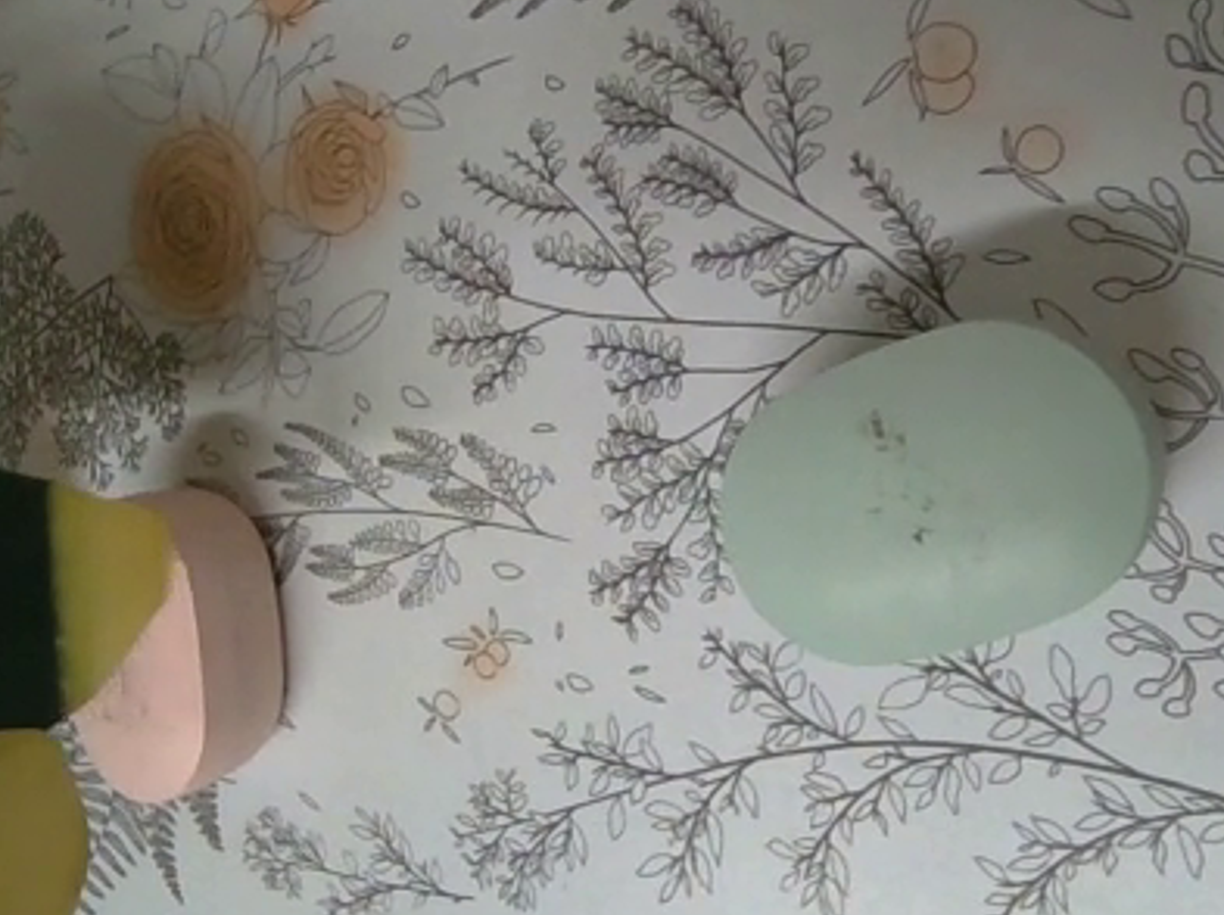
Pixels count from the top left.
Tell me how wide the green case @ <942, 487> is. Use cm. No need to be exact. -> Somewhere near 4 centimeters.
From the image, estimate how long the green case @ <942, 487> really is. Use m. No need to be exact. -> Somewhere around 0.06 meters.
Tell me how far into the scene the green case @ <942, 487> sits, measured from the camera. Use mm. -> Depth: 154 millimeters.
